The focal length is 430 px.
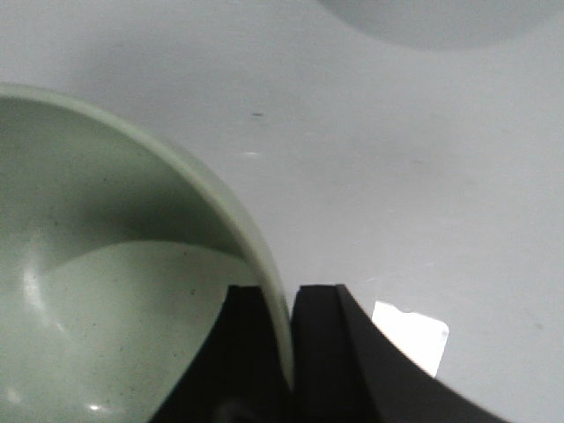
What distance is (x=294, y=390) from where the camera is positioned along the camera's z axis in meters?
0.081

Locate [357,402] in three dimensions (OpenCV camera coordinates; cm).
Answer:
(1.4, 3.5, 7.6)

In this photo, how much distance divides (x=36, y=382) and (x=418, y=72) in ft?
0.681

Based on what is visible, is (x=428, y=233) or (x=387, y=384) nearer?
(x=387, y=384)

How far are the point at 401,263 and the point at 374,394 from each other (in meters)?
0.153

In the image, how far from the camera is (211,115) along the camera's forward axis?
22.8 centimetres

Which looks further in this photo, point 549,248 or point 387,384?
point 549,248

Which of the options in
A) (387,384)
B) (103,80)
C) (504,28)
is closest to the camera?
(387,384)

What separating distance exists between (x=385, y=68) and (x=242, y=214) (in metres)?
0.102

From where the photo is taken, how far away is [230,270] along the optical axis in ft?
0.531

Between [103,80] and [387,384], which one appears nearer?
[387,384]

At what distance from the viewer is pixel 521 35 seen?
0.207m

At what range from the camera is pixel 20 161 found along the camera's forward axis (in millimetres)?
149

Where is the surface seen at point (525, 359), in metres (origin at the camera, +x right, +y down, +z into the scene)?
(0.120, 0.077, 0.213)

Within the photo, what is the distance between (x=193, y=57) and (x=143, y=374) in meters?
0.154

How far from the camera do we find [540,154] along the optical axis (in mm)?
208

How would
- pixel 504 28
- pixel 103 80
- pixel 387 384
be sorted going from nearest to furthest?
1. pixel 387 384
2. pixel 504 28
3. pixel 103 80

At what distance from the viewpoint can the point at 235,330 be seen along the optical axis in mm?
94

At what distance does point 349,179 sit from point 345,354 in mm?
141

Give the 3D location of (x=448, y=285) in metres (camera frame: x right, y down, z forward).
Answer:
(0.084, 0.042, 0.216)

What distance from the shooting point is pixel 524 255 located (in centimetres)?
21.1

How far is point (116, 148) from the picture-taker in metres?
0.149

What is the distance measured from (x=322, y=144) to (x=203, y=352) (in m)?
0.152
